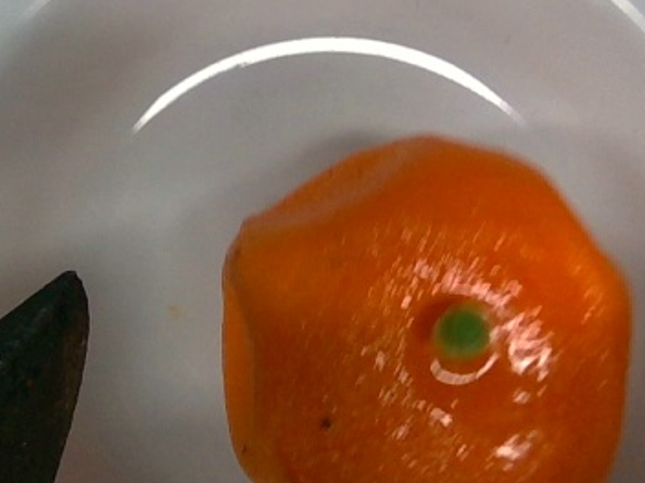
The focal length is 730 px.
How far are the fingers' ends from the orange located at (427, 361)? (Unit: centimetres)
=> Approximately 1cm
